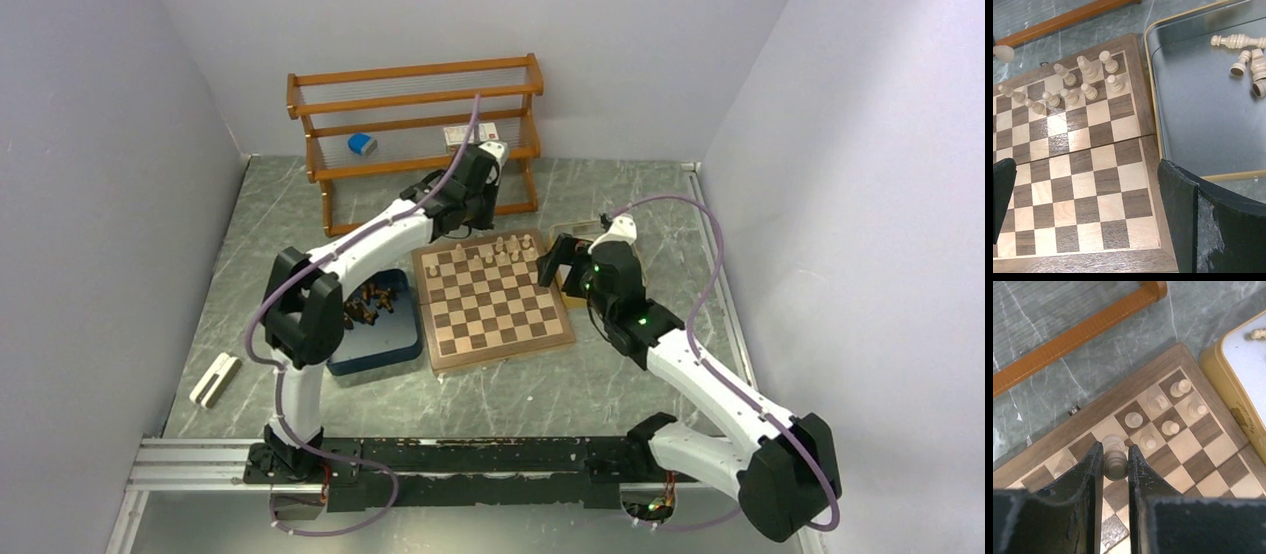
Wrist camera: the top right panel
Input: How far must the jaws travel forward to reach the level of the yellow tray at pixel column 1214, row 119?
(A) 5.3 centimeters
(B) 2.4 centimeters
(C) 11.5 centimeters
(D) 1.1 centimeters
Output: C
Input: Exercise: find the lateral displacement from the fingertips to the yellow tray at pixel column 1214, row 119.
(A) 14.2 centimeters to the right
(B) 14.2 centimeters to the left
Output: A
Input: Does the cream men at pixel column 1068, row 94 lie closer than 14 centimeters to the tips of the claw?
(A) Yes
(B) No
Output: B
